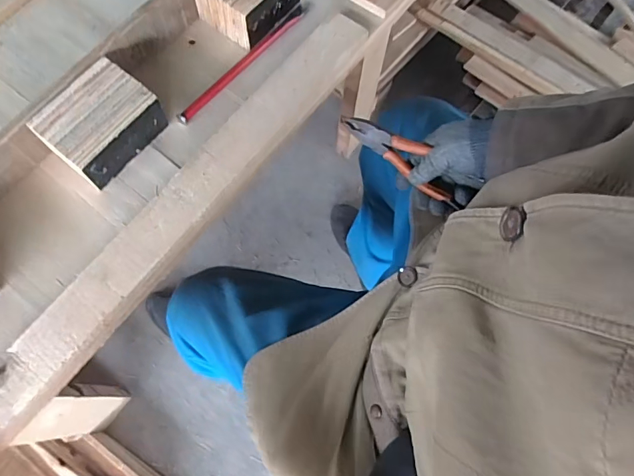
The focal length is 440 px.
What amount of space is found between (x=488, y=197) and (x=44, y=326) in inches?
17.34

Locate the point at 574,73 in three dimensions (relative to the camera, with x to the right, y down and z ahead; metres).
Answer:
(0.619, -0.397, 1.135)

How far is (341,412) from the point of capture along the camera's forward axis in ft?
1.467

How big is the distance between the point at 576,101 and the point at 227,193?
0.377m

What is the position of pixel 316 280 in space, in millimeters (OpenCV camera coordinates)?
(-5, 106, 1088)

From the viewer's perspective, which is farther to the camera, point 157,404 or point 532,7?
point 532,7

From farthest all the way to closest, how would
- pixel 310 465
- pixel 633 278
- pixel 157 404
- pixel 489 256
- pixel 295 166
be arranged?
pixel 295 166 > pixel 157 404 > pixel 310 465 > pixel 489 256 > pixel 633 278

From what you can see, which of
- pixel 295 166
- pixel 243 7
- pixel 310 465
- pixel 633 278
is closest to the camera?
pixel 633 278

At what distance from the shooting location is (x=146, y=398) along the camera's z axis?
989mm

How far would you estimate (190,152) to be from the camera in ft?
1.727

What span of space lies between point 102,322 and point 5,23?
459 mm

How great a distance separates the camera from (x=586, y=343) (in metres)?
0.189

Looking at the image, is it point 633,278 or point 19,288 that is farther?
point 19,288

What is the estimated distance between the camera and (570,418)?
0.597ft

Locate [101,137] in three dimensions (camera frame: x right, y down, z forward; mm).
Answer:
(-238, -110, 472)

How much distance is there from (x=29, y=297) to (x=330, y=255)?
2.422ft

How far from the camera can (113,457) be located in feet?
2.962

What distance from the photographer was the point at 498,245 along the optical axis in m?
0.282

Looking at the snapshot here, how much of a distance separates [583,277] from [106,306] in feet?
1.400

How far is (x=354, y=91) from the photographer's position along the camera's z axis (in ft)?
3.429

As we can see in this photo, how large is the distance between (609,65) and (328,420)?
116.3cm

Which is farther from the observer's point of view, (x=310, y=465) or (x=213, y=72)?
(x=213, y=72)

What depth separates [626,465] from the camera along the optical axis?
158mm
